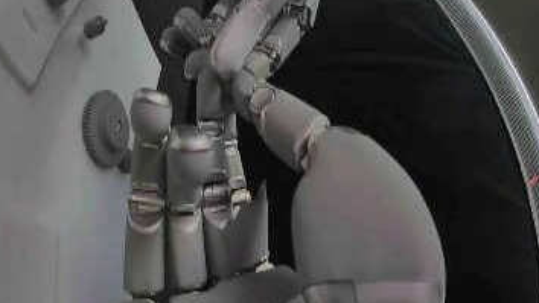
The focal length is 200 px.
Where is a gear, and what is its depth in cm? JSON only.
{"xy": [104, 124], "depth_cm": 14.9}
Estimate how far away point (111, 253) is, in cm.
15.6
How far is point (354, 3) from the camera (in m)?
1.103
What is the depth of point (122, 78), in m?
0.195
